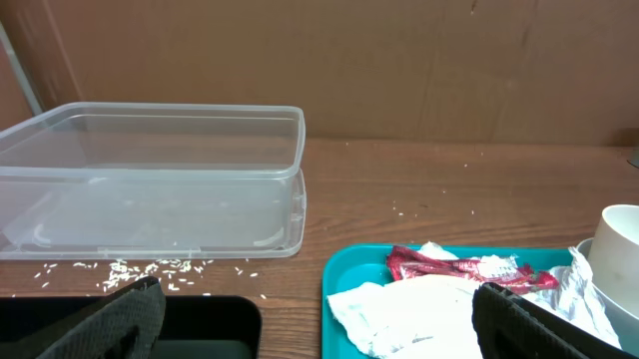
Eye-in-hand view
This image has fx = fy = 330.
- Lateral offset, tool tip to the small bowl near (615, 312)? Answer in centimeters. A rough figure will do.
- 22 cm to the right or so.
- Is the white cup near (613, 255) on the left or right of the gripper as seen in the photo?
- That's right.
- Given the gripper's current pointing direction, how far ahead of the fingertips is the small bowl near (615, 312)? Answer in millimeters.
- 103 mm forward.
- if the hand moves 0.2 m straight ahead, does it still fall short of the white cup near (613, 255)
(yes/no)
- no
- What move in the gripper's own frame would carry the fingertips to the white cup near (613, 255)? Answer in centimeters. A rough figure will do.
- The gripper should go 23 cm to the right, 9 cm down and 13 cm forward.
